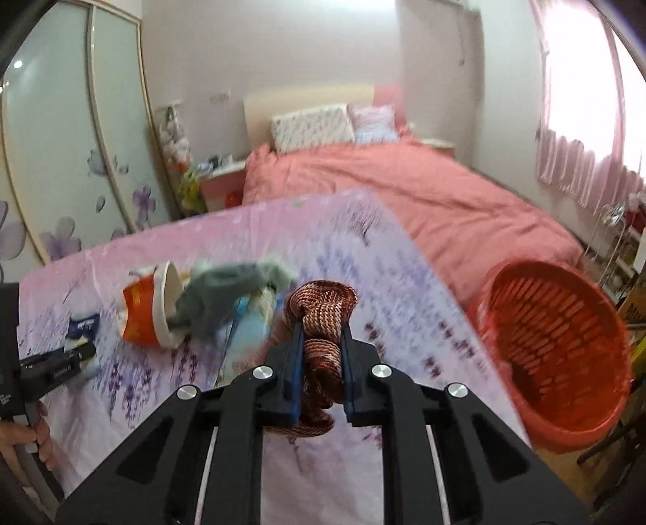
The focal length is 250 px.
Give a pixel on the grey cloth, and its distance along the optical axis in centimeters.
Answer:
(226, 291), 20.0 centimeters

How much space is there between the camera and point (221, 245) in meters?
0.354

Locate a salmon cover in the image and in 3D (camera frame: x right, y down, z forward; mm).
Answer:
(424,206), at (432, -240, 986)

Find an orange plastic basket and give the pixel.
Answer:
[553, 347]

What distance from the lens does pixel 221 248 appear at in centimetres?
34.8

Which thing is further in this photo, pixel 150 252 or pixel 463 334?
pixel 150 252

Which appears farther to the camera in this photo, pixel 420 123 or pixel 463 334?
pixel 420 123

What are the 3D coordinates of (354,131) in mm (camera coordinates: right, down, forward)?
(265, -1125, 1925)

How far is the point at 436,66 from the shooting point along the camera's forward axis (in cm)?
181.7

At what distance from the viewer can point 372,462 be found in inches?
4.98

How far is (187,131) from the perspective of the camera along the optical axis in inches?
70.09

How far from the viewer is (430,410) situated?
0.200 feet

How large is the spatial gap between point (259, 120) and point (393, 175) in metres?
1.298

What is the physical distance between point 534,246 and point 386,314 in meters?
0.864

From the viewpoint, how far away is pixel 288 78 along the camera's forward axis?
68.67 inches

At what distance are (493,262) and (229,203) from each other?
71.09 inches

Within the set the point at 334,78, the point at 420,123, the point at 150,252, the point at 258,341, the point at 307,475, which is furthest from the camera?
the point at 420,123

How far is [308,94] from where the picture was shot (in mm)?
1810

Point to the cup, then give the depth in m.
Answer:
(149, 311), 0.195 m

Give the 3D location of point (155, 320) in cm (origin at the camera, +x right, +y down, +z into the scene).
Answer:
(-15.8, 5.4, 19.1)

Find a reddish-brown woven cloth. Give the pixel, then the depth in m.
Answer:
(323, 311), 0.111 m

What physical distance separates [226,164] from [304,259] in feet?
6.555
